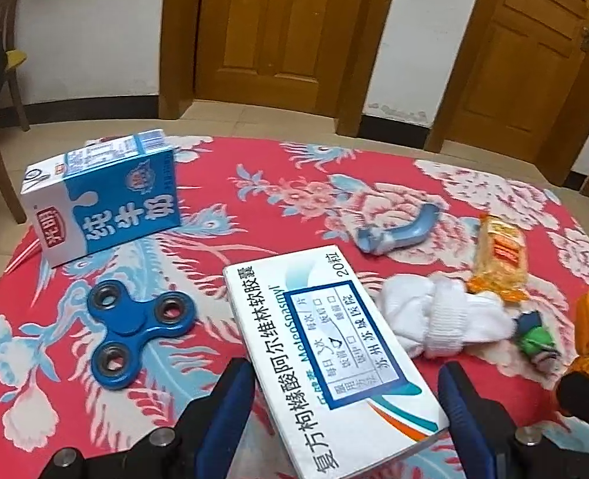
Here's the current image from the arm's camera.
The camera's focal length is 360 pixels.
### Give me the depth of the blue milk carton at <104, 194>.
~8.4 in

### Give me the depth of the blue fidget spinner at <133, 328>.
~7.1 in

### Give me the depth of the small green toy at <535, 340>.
~7.4 in

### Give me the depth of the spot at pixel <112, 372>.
~6.4 in

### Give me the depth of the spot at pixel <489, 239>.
~10.2 in

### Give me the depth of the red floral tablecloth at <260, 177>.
~12.6 in

